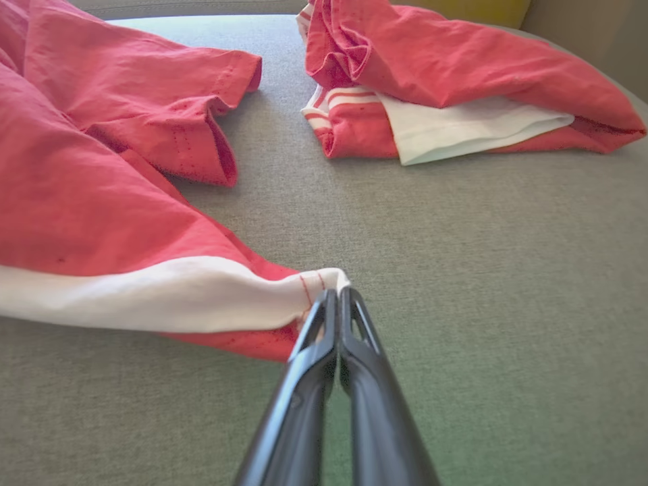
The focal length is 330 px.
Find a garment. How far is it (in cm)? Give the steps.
Position in the image: (496, 66)
Endpoints: (317, 82), (611, 82)
Size in the image = 611 - 317 = 294 px
True size ≈ 19.8 cm
Distance from the camera = focal length * true size / size in the image = 330 * 19.8 / 294 = 22.2 cm
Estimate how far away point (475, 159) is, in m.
0.201
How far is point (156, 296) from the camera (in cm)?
10.7
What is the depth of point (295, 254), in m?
0.154
